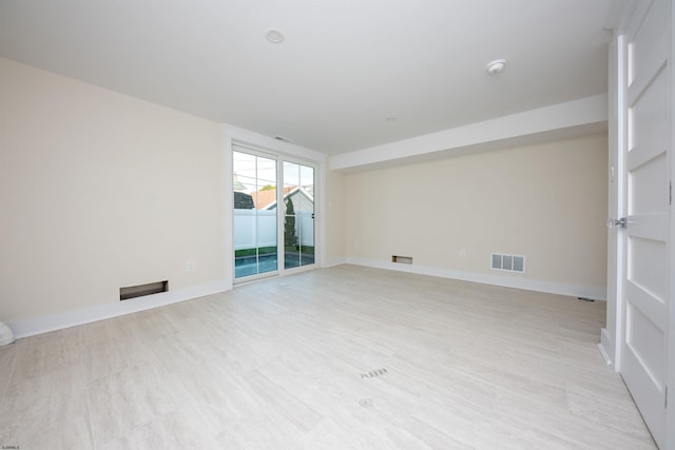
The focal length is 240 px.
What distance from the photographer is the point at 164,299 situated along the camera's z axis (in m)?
2.84

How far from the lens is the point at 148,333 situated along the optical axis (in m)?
2.10

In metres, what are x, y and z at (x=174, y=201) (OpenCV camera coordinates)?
(-2.03, -0.29, 2.96)

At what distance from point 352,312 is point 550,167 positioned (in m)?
3.29

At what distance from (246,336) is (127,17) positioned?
8.04ft

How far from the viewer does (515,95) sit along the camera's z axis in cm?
256

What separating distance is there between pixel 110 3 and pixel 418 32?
2006 millimetres

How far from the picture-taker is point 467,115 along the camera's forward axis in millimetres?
3037

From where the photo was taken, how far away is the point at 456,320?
2.31 meters

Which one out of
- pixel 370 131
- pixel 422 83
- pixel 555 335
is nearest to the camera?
pixel 555 335

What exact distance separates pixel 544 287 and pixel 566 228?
838 mm

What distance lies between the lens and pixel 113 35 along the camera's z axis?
5.66 ft

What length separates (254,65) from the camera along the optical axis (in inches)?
82.0

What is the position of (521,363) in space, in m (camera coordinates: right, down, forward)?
(1.25, 0.94, 1.62)

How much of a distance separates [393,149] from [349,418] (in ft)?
12.6

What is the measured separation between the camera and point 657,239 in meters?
1.11

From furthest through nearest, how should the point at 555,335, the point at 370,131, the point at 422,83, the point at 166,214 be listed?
the point at 370,131 → the point at 166,214 → the point at 422,83 → the point at 555,335

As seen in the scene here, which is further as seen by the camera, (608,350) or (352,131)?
(352,131)

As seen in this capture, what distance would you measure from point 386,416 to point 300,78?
105 inches

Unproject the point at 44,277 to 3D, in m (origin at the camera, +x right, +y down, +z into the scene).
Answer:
(-2.66, 0.48, 2.16)

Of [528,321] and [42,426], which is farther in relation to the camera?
[528,321]

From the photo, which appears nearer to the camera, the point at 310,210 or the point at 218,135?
the point at 218,135

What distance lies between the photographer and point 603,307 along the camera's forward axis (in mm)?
2623
